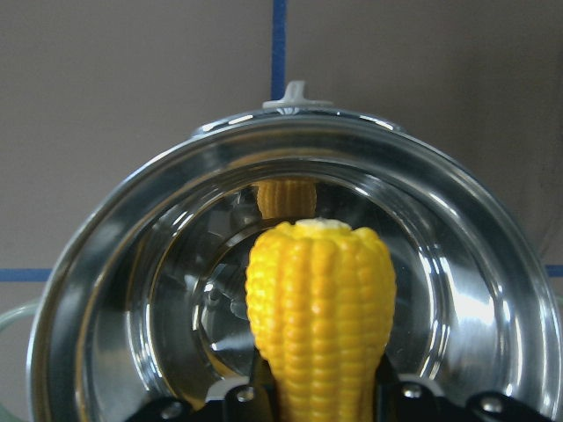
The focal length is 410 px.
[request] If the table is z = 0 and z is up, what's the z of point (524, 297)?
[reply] Its height is 12.8 cm.
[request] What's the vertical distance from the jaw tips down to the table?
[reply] The drop is 16.1 cm.
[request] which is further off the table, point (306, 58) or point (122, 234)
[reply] It's point (122, 234).
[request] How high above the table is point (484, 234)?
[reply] It's 12.4 cm up.
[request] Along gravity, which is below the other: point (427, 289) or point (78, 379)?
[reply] Point (427, 289) is lower.
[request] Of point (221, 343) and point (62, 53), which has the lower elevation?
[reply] It's point (62, 53).
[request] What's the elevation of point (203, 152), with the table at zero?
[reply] Its height is 13.0 cm.
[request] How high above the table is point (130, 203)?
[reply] It's 13.3 cm up.
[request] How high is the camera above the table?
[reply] It's 31.5 cm up.
